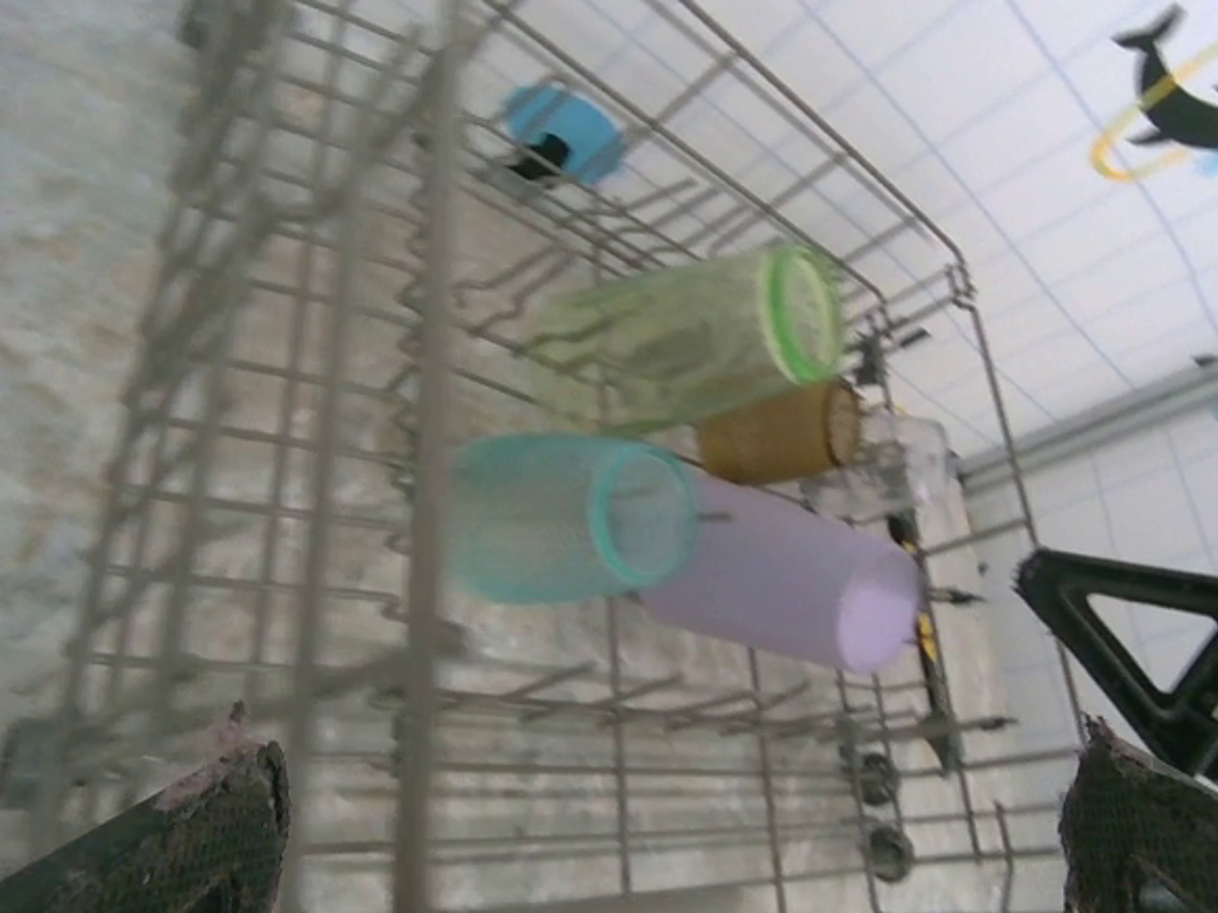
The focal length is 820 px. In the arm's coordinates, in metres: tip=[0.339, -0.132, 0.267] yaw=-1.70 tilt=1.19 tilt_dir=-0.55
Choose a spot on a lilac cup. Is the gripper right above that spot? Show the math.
Lilac cup: at (784, 586)
Spot straight below the gripper: (85, 906)
Offset right in the image ≈ 0.211 m
Offset up in the image ≈ 0.138 m
Image right, in the arm's axes = (cos(yaw), sin(yaw)) = (cos(-1.70), sin(-1.70)) = (-0.129, -0.992)
Image up, in the arm's axes = (-sin(yaw), cos(yaw)) = (0.992, -0.129)
Move = offset right * image right + offset up * image up = 0.211 * (-0.129, -0.992) + 0.138 * (0.992, -0.129) = (0.110, -0.227) m
New position = tip + move = (0.339, -0.132) + (0.110, -0.227) = (0.449, -0.359) m
Length of the move = sqrt(0.110^2 + (-0.227)^2) = 0.252 m
Lined up (within 0.02 m)? 0.252 >= 0.02, so no
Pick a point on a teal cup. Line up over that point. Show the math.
Teal cup: at (565, 517)
Spot straight below the gripper: (85, 906)
Offset right in the image ≈ 0.088 m
Offset up in the image ≈ 0.128 m
Image right, in the arm's axes = (cos(yaw), sin(yaw)) = (cos(-1.70), sin(-1.70)) = (-0.129, -0.992)
Image up, in the arm's axes = (-sin(yaw), cos(yaw)) = (0.992, -0.129)
Move = offset right * image right + offset up * image up = 0.088 * (-0.129, -0.992) + 0.128 * (0.992, -0.129) = (0.116, -0.104) m
New position = tip + move = (0.339, -0.132) + (0.116, -0.104) = (0.455, -0.236) m
Length of the move = sqrt(0.116^2 + (-0.104)^2) = 0.156 m
Lined up before the move (within 0.02 m)? 0.156 >= 0.02, so no
